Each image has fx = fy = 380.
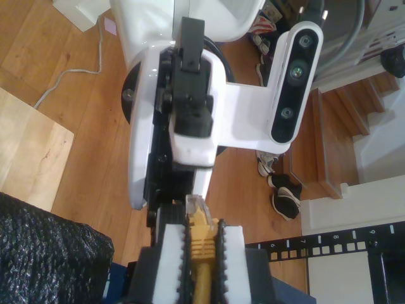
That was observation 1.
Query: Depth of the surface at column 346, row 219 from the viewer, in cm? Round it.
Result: 301
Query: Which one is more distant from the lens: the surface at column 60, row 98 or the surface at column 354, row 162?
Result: surface at column 354, row 162
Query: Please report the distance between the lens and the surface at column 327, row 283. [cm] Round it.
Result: 291
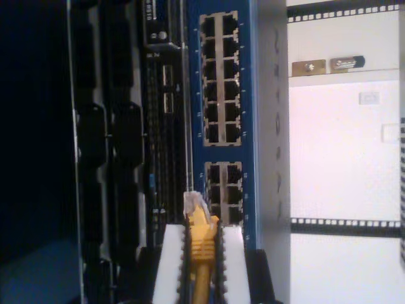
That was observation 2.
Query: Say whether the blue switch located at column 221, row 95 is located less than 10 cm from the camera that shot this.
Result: nope
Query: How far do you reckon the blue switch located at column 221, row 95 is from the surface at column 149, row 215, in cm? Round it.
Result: 10
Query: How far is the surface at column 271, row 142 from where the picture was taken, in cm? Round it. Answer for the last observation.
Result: 33
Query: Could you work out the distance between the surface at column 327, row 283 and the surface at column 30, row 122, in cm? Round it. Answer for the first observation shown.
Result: 277
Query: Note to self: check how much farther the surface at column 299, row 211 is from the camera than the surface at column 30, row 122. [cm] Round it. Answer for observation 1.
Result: 239
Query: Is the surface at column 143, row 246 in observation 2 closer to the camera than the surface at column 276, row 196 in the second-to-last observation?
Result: yep
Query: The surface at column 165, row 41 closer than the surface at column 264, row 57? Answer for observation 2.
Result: yep
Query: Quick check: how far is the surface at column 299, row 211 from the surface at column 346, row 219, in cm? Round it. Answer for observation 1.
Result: 36
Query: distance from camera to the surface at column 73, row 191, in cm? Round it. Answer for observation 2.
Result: 28
